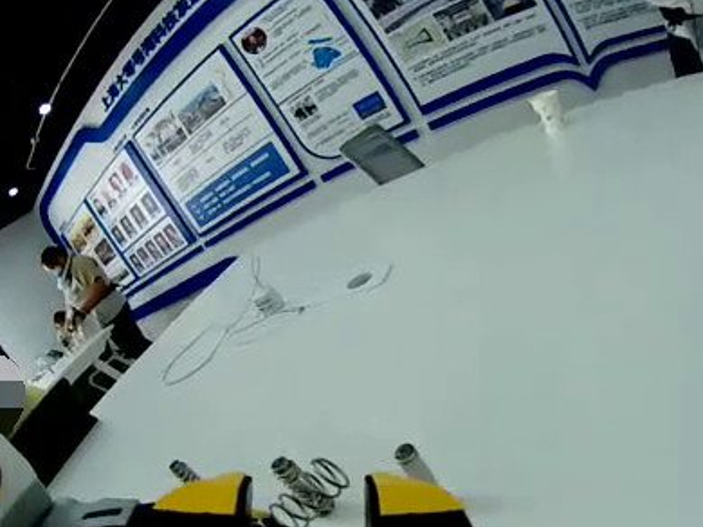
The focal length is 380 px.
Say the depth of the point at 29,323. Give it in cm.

About 327.3 cm

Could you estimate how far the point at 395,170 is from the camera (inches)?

About 56.3 in

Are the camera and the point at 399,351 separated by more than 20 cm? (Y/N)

Y

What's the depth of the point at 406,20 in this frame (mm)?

About 1758 mm

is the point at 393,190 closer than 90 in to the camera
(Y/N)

Y

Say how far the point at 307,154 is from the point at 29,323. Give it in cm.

About 389.4 cm

